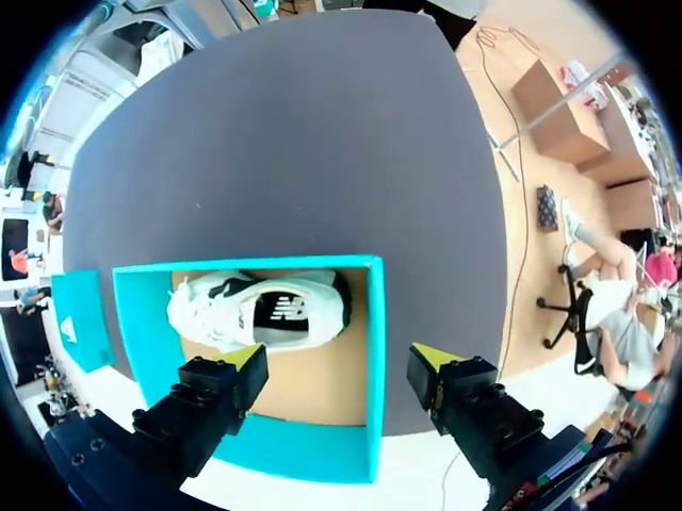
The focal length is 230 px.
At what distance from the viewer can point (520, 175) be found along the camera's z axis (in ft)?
3.193

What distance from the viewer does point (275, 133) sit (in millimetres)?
320

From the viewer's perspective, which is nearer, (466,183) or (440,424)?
(440,424)

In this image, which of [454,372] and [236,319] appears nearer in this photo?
[454,372]

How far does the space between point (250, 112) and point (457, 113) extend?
0.371m

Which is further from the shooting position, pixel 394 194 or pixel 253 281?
pixel 394 194

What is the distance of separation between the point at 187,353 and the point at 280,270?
0.276 meters

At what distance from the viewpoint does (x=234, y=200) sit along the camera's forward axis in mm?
329

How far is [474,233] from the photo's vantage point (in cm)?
30.2

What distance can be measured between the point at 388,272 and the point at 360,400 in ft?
0.710

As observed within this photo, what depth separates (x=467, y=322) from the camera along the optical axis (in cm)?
30.7

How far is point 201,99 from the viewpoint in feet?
1.088

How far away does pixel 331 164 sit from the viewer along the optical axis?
315mm

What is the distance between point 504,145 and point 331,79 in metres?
1.265

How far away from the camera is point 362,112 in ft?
1.011

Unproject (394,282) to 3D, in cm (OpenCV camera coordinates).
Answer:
(7.9, 3.1, 31.4)

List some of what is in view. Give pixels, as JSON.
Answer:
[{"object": "shoe", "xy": [257, 311]}]

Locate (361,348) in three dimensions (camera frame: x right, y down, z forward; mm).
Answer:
(34, 131, 317)
